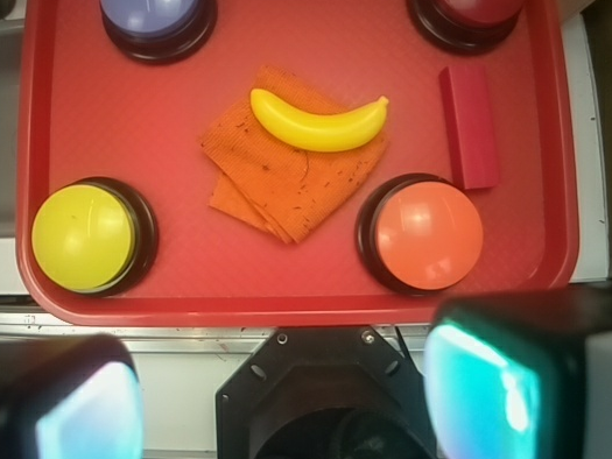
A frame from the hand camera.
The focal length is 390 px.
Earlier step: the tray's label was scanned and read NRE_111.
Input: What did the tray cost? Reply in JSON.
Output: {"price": null, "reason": "can't tell from the photo"}
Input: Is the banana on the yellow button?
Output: No, the banana is lying on the cloth.
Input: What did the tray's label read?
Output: The tray's label read NRE_111.
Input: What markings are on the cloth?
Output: Small dark specks
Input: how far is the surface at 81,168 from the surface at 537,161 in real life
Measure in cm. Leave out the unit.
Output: 36.0
